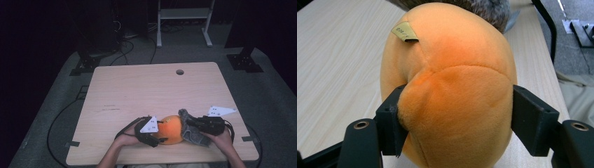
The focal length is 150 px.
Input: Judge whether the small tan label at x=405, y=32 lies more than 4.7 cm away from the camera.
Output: Yep.
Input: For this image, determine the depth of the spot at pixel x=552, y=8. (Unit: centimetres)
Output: 129.5
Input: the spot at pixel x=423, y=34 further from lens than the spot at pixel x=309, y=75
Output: Nope.
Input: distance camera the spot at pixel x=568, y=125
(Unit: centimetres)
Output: 6.2
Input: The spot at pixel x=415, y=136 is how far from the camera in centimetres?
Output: 7.4
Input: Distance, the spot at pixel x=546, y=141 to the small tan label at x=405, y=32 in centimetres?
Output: 8.8
